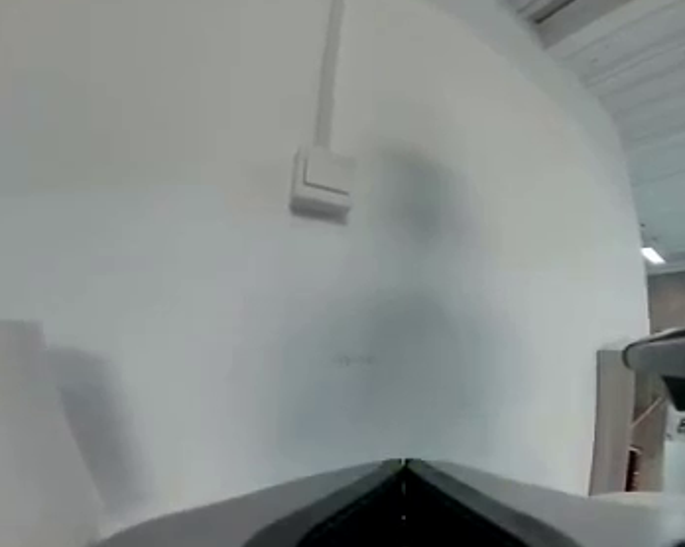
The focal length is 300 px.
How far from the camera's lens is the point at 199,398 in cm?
35.7

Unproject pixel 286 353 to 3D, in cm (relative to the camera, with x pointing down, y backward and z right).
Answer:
(11.1, -41.3, -8.1)

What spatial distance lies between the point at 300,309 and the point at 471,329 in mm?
353

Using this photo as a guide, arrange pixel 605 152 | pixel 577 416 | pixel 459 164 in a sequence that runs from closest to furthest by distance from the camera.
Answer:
1. pixel 459 164
2. pixel 577 416
3. pixel 605 152

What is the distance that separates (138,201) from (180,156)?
0.276 feet

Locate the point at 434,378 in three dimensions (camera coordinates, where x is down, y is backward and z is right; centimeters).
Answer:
(19.3, -50.2, 16.5)

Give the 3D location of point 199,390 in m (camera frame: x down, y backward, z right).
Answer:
(0.145, -0.360, -0.189)

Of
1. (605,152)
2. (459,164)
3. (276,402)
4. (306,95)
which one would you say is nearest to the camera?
(276,402)

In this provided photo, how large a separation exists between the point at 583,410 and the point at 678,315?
16.246 ft

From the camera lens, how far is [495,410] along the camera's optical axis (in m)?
0.55

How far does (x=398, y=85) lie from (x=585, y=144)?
1.10 meters

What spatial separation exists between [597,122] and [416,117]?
4.963 feet

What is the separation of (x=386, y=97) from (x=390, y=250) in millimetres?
329

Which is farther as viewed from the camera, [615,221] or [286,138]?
[615,221]

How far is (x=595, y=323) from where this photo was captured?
0.82 meters

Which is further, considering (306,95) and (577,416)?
(577,416)

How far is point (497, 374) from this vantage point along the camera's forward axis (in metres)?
0.57

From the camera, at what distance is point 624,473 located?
59.8 cm

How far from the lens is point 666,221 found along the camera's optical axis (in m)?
2.51

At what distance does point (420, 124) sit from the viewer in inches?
23.49

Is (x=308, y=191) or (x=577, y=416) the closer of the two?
(x=308, y=191)

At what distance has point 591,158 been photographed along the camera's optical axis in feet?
3.48

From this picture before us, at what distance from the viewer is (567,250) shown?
79.6 centimetres
